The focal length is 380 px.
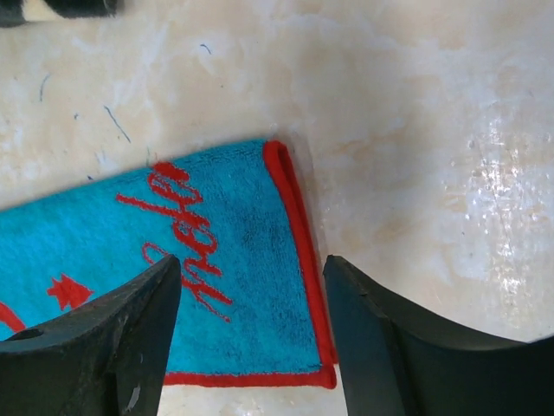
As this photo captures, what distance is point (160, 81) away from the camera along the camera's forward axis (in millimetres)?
187

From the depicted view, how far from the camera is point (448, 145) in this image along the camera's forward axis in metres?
0.15

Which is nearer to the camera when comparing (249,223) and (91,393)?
(91,393)

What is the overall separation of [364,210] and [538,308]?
0.08 m

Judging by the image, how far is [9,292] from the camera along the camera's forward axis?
0.25 metres

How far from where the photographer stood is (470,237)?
0.518 feet

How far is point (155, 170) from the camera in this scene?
0.19 m

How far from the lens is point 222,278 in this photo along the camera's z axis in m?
0.19

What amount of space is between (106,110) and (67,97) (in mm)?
28

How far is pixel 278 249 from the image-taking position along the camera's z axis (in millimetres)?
179

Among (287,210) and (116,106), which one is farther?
(116,106)

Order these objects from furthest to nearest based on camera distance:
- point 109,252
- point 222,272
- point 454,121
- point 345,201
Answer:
1. point 109,252
2. point 222,272
3. point 345,201
4. point 454,121

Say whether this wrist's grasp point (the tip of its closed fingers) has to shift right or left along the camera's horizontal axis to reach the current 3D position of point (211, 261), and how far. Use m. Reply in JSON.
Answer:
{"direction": "left", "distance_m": 0.025}

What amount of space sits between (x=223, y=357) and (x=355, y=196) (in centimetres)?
11.4

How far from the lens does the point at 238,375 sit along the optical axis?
202 mm

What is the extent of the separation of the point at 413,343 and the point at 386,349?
0.01 metres

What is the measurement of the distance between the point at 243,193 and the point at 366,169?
5.7 centimetres

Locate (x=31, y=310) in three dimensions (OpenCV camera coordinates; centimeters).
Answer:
(-16.9, 7.1, 24.9)

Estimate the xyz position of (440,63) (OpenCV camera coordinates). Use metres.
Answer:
(0.063, -0.056, 0.147)

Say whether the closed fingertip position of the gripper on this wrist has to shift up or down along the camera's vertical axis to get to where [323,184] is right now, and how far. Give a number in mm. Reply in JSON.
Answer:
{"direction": "up", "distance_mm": 32}

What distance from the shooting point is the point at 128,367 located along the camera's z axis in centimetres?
8.4

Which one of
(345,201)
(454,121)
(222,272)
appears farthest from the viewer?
(222,272)

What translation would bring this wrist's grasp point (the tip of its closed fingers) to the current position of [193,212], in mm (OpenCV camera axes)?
(-34, -19, 40)

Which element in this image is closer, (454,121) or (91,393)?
(91,393)

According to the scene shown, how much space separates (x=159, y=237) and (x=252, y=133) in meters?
0.08

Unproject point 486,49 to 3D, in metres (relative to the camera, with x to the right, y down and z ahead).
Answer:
(0.078, -0.059, 0.141)

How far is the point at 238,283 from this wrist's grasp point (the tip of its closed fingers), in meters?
0.05
